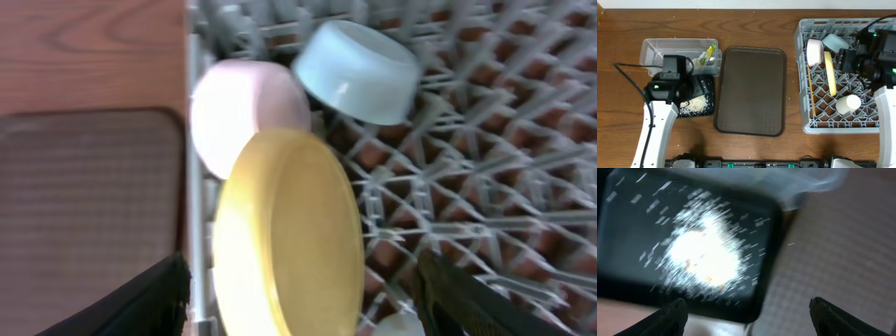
The depth of the black tray at 625,261 is 22.8 cm.
Compared with the jaws, the black tray at 625,261 is off to the left.
